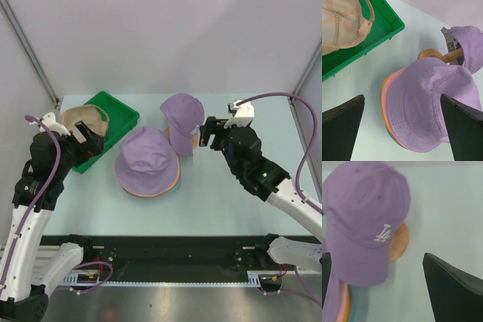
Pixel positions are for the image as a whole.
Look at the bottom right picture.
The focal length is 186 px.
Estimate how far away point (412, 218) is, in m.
0.52
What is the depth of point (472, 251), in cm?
43.9
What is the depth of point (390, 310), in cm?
41.2
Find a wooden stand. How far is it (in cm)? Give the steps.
Location: (398, 243)
Edges: (392, 262), (406, 224)
Span in pixels = sqrt((406 - 392)^2 + (262 - 224)^2) = 40 px
Physical span: about 10.8 cm
Depth = focal length * physical span / span in pixels = 186 * 10.8 / 40 = 50.2 cm
